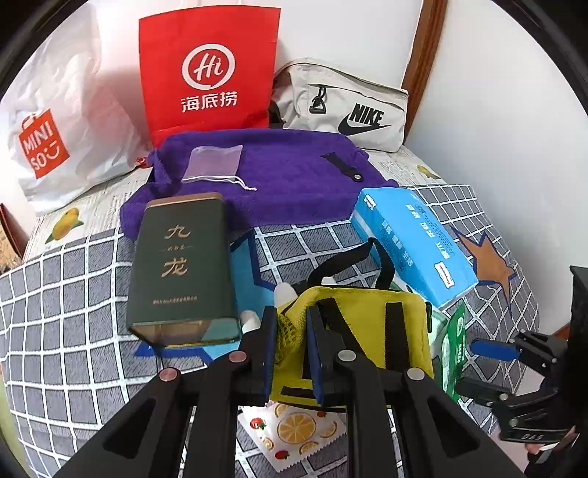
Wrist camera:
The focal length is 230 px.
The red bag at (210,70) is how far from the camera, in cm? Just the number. 25.3
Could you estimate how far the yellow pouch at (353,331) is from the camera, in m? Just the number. 0.126
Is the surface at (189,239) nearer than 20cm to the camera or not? Yes
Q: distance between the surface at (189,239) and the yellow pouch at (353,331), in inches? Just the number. 5.1
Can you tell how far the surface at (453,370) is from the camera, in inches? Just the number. 5.3
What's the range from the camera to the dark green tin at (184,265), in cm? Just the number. 14.4
